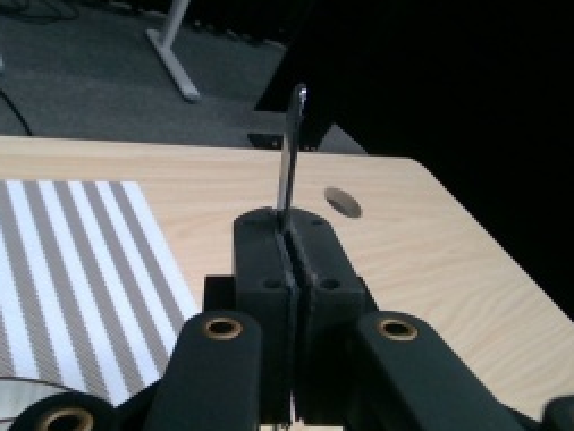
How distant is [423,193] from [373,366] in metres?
0.647

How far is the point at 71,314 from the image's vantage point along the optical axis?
0.961 ft

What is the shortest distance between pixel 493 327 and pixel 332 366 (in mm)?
509

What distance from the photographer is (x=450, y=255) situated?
1.983 ft

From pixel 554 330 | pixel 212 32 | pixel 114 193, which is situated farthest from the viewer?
pixel 212 32

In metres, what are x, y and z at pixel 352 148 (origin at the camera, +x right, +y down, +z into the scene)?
(0.266, -0.278, 2.086)

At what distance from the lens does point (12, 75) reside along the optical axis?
4.905 ft

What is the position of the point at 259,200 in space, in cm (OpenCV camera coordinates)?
(-2.8, -1.4, 48.3)

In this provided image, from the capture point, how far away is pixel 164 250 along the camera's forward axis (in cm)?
37.1

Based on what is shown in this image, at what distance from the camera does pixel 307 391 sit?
0.083 m

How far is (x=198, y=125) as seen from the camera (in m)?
1.840

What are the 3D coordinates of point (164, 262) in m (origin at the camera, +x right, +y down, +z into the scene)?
(-0.093, 0.035, 0.363)

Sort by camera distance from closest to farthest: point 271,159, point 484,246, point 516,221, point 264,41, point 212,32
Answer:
1. point 271,159
2. point 484,246
3. point 516,221
4. point 212,32
5. point 264,41

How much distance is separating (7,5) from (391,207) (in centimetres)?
183.5

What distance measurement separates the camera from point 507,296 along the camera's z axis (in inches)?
23.78

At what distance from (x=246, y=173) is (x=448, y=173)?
3.890ft

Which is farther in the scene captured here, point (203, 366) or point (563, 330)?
point (563, 330)

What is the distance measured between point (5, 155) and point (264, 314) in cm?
35.3

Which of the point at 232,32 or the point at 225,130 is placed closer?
the point at 225,130

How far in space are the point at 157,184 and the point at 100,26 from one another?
189.9 cm

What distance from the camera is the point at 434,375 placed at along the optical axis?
0.063 meters

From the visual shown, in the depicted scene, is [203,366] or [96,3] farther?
[96,3]

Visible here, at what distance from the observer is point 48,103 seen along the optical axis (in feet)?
4.892
